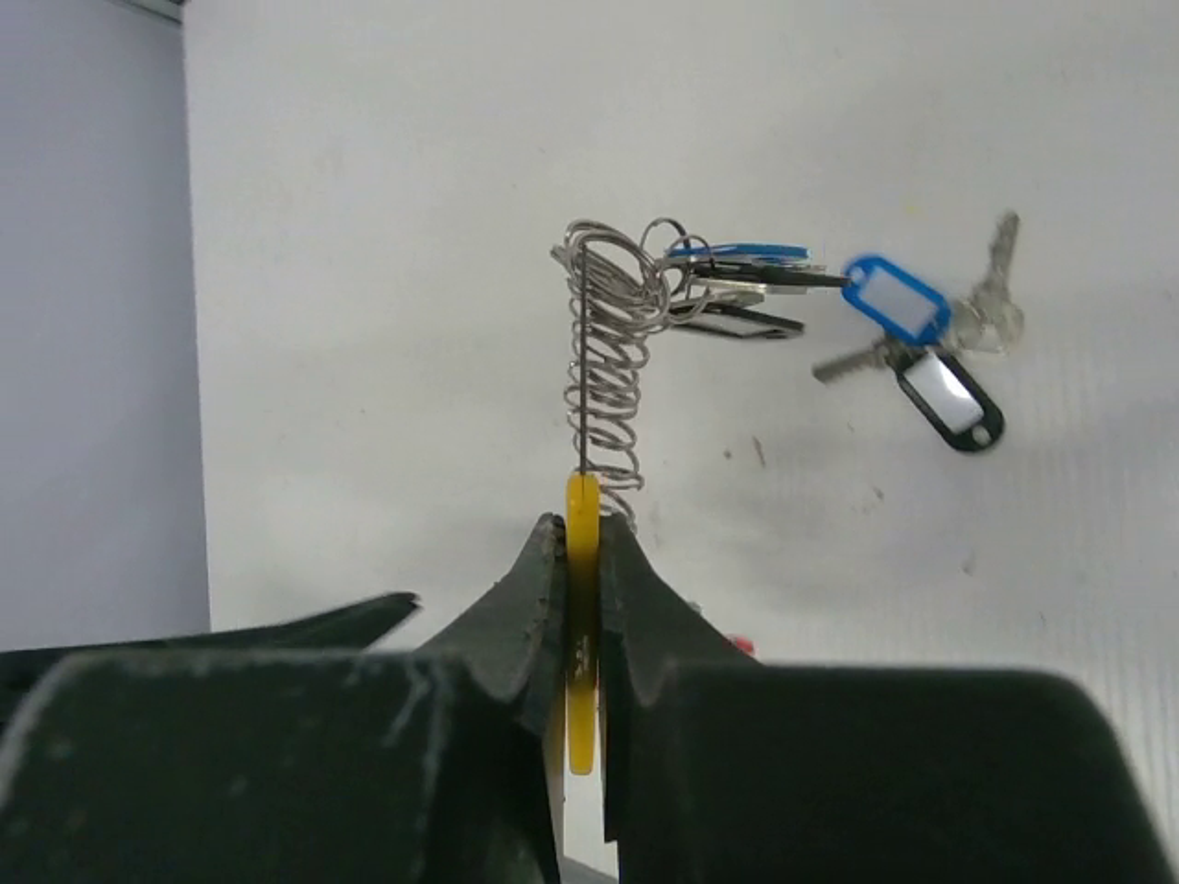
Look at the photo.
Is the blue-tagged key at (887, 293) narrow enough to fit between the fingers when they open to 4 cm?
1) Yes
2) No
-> 1)
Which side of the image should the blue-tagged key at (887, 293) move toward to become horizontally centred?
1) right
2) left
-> 2)
